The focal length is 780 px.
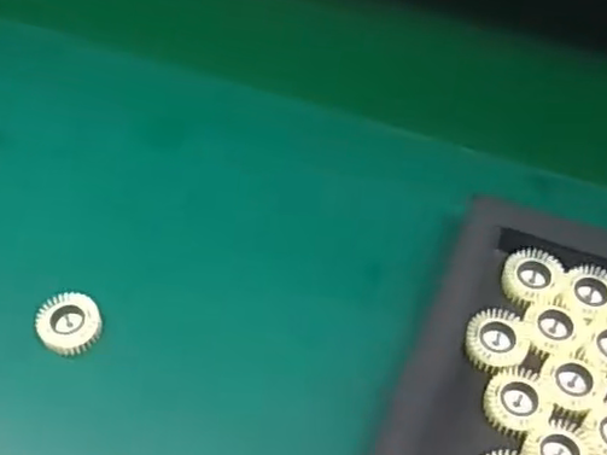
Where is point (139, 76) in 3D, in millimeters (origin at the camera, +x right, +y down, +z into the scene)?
(-121, -110, 589)

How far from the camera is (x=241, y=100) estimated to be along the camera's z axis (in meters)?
0.557

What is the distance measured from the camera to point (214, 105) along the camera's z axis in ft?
1.789

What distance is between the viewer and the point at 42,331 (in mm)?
404

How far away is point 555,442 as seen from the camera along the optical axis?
14.17 inches

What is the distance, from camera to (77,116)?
1.715 ft

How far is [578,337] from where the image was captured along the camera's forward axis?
0.393 meters

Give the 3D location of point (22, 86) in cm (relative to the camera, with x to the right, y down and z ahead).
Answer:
(-19.4, -9.6, 55.1)

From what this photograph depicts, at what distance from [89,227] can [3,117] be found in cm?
11.6

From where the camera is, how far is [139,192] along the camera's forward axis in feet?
1.544

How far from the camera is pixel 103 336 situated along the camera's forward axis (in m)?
0.411

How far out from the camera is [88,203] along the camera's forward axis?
465 millimetres

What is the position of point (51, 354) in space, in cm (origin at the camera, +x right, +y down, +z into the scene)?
(-13.1, 6.7, 40.5)

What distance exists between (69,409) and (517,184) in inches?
11.49
